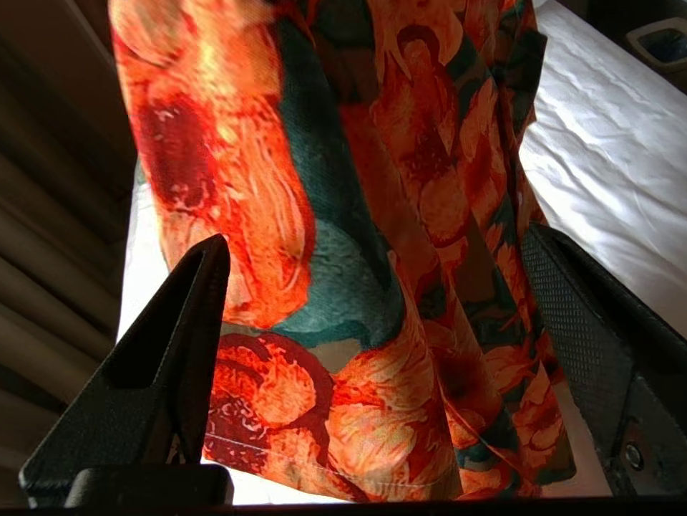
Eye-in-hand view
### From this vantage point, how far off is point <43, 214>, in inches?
I'd say 61.1 in.

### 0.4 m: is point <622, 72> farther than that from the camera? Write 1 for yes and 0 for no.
1

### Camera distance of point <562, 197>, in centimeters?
It's roughly 77.2 cm from the lens.

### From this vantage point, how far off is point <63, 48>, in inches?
I'd say 66.9 in.

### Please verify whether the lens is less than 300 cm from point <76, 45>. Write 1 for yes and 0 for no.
1

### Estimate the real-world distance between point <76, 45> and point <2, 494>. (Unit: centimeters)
Roughly 150.6 cm.

